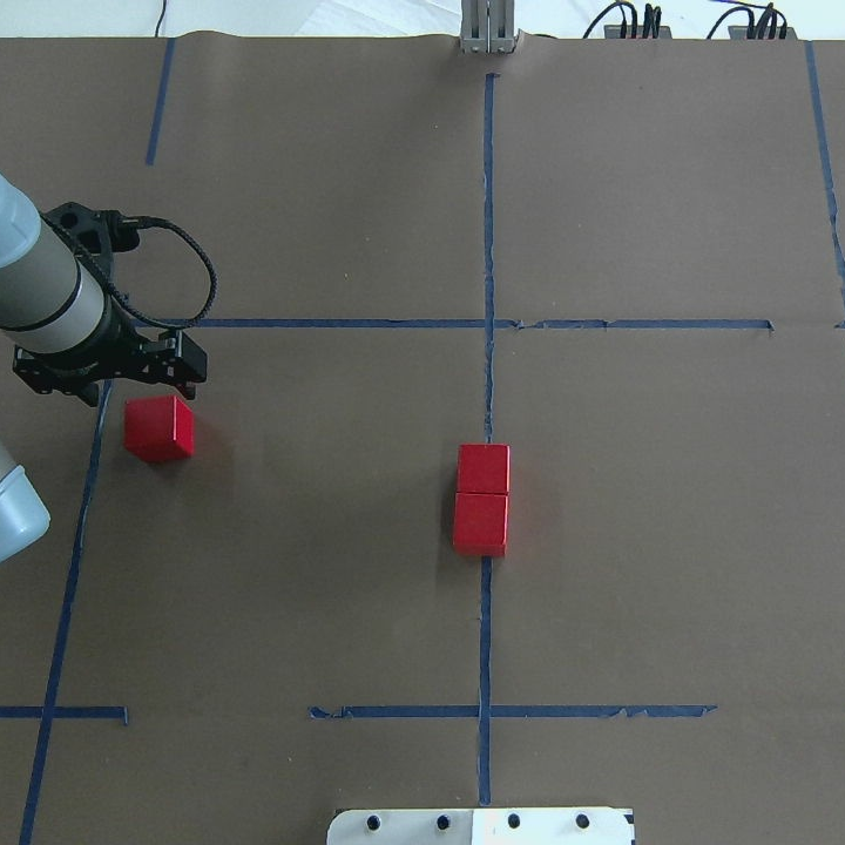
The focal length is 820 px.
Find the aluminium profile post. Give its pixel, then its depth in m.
(487, 26), 0.992 m
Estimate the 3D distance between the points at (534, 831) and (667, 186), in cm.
70.2
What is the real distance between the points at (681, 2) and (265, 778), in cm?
114.8
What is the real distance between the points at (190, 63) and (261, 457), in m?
0.527
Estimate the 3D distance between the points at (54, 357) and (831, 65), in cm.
93.9
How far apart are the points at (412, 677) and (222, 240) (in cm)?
53.2
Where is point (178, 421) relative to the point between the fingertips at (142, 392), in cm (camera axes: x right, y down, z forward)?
2.8, 2.8, 1.8
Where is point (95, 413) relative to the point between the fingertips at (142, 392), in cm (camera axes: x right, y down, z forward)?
-7.6, 2.0, 6.2
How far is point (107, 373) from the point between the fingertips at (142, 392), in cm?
12.3
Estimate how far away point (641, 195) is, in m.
0.959
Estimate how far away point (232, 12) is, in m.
1.193
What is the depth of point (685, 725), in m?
0.754
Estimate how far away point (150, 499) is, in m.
0.825
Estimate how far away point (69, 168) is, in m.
0.970
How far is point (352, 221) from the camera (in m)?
0.942
